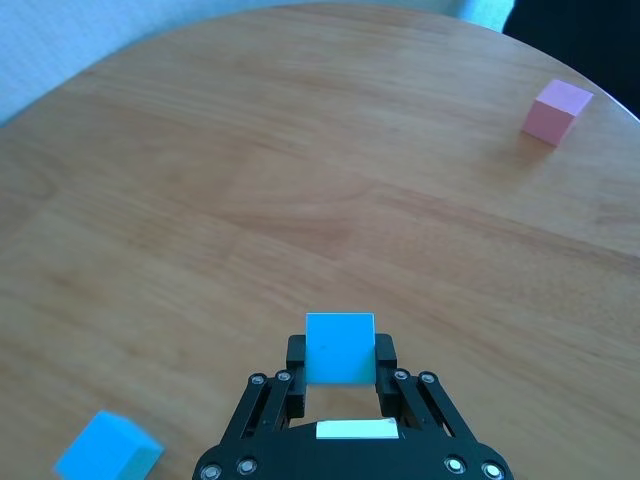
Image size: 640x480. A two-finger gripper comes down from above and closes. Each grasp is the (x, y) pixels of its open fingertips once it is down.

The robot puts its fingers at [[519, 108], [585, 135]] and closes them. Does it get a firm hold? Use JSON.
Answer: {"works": true}

